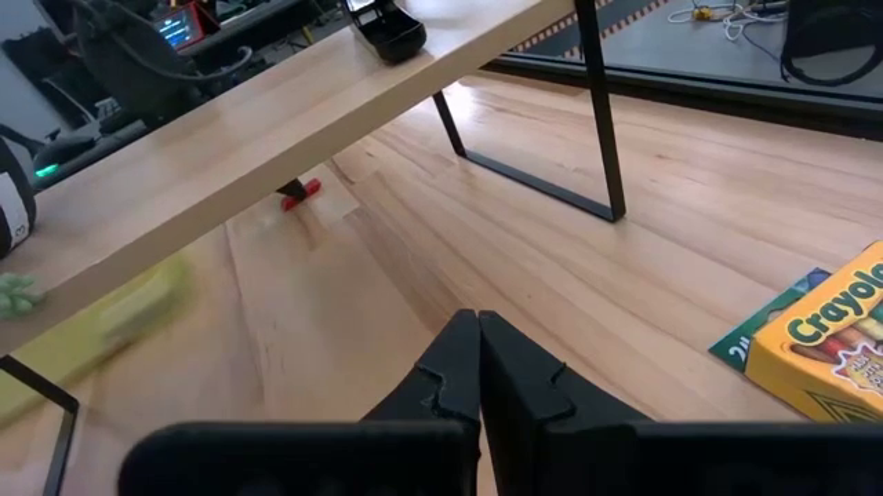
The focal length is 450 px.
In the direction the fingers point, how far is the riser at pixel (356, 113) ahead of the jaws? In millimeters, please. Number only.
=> 90
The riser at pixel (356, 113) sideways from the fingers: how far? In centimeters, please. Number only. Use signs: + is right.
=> -4.3
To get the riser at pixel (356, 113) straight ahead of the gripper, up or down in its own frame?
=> up
